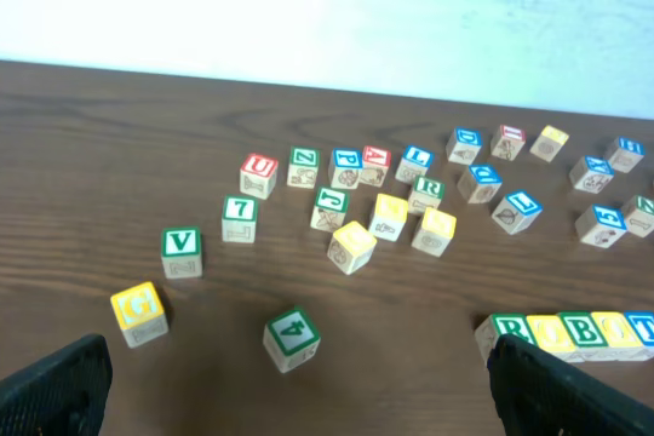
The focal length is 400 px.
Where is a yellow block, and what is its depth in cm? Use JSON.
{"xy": [137, 304], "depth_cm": 28.2}
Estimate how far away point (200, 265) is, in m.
0.329
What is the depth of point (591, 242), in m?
0.421
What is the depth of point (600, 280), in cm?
39.0
